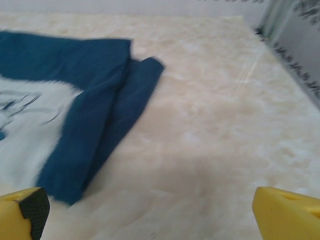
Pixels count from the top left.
| the t-shirt at pixel [95, 95] left/right of gripper | Left |
| the t-shirt at pixel [95, 95] depth along approach from the gripper tips | 131 mm |
